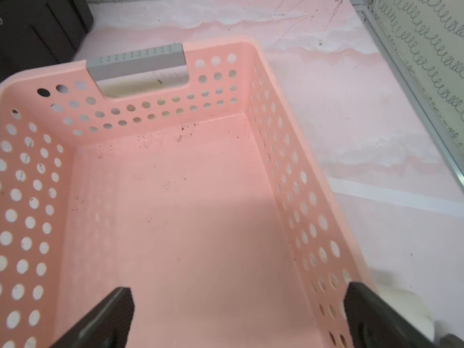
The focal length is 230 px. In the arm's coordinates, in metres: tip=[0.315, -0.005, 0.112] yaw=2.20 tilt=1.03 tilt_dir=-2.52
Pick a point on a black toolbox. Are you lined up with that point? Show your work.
Black toolbox: at (0, 22)
Going straight down, the gripper lands at: (236, 308)
Error right in the picture ≈ -0.217 m
Error up in the picture ≈ 0.203 m
Picture right, in the arm's axes = (cos(yaw), sin(yaw)) = (cos(2.20), sin(2.20)) = (-0.589, 0.808)
Picture up, in the arm's axes = (-sin(yaw), cos(yaw)) = (-0.808, -0.589)
Move = error right * picture right + error up * picture up = -0.217 * (-0.589, 0.808) + 0.203 * (-0.808, -0.589) = (-0.036, -0.295) m
Goal = tip + move = (0.315, -0.005) + (-0.036, -0.295) = (0.279, -0.300) m
Distance to move = sqrt((-0.036)^2 + (-0.295)^2) = 0.297 m
Lined up (within 0.02 m)? 0.297 >= 0.02, so no
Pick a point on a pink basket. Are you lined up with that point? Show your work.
Pink basket: at (166, 193)
Going straight down, the gripper lands at: (236, 308)
Error right in the picture ≈ -0.068 m
Error up in the picture ≈ 0.089 m
Picture right, in the arm's axes = (cos(yaw), sin(yaw)) = (cos(2.20), sin(2.20)) = (-0.589, 0.808)
Picture up, in the arm's axes = (-sin(yaw), cos(yaw)) = (-0.808, -0.589)
Move = error right * picture right + error up * picture up = -0.068 * (-0.589, 0.808) + 0.089 * (-0.808, -0.589) = (-0.032, -0.107) m
Goal = tip + move = (0.315, -0.005) + (-0.032, -0.107) = (0.283, -0.112) m
Distance to move = sqrt((-0.032)^2 + (-0.107)^2) = 0.112 m
Lined up (within 0.02 m)? 0.112 >= 0.02, so no
